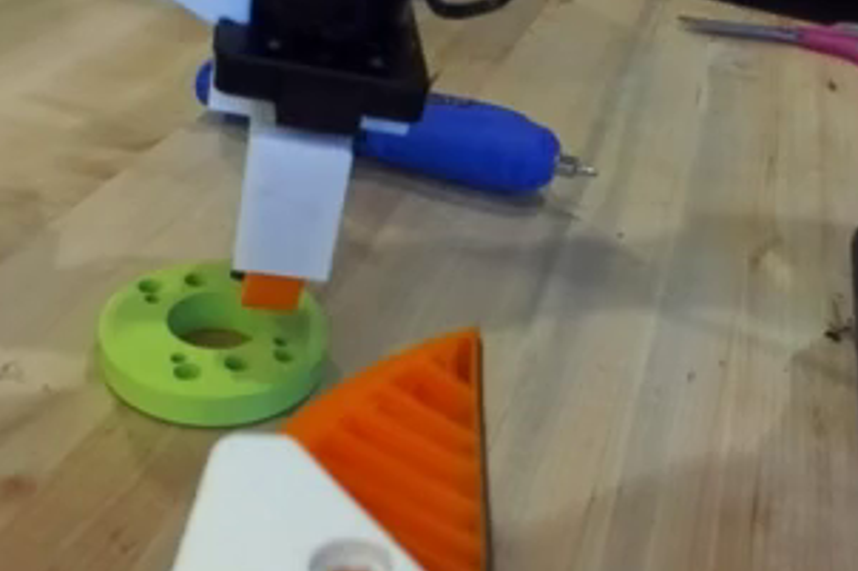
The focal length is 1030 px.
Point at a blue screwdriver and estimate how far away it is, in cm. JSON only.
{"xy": [475, 146], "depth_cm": 55.2}
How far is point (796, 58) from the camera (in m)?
0.849
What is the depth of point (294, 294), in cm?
37.8
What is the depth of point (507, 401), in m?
0.432
